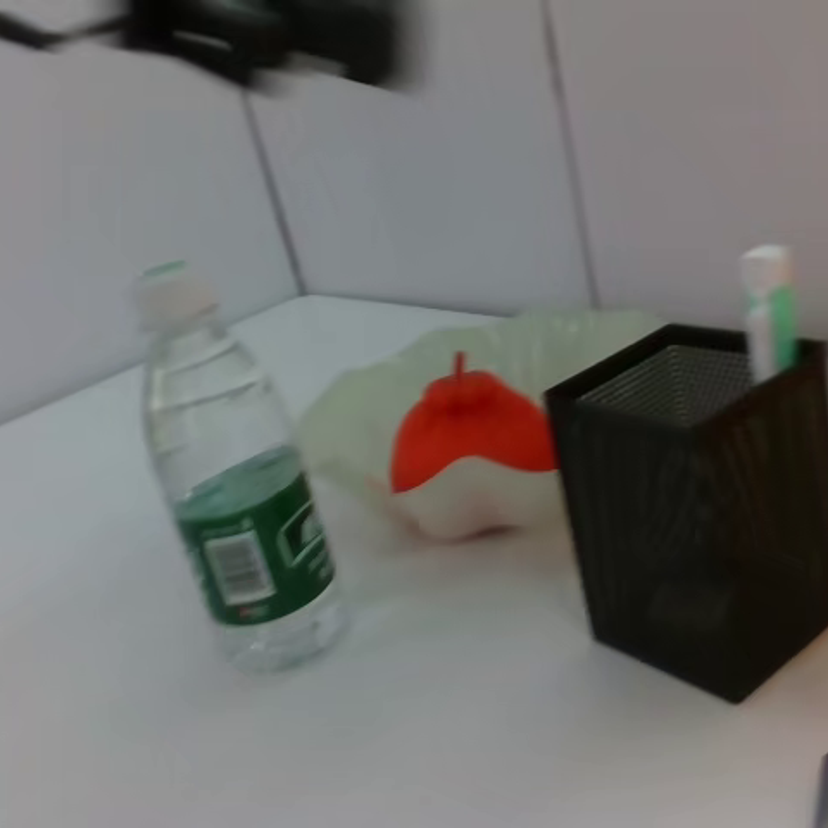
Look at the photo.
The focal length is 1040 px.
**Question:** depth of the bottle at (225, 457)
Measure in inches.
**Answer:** Looks like 16.7 in.

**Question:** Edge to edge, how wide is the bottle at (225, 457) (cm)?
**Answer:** I'd estimate 5.6 cm.

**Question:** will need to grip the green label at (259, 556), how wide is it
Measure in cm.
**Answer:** Maybe 5.5 cm.

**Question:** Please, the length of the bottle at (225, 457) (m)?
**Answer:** Roughly 0.178 m.

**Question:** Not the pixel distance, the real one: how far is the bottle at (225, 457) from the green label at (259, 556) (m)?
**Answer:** Straight line: 0.044 m.

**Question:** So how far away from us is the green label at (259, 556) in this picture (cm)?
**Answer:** Estimated at 43.4 cm.

